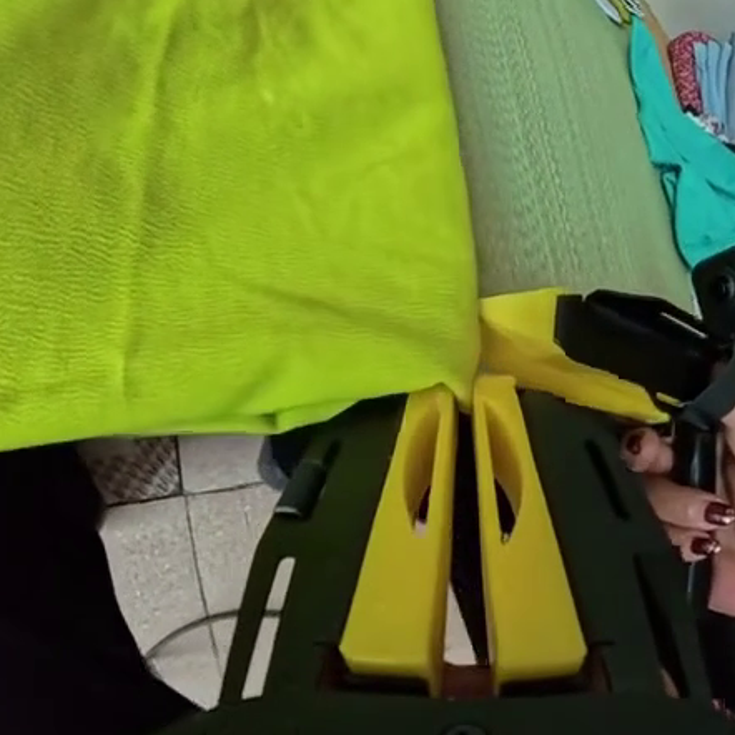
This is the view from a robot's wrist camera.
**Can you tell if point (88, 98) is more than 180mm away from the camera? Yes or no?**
no

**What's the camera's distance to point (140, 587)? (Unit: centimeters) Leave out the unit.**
68.8

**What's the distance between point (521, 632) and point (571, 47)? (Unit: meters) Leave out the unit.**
0.701

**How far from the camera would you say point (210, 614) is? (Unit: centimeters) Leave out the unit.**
75.0

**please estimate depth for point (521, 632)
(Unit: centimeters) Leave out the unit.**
6.0

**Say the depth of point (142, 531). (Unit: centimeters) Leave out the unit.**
70.6

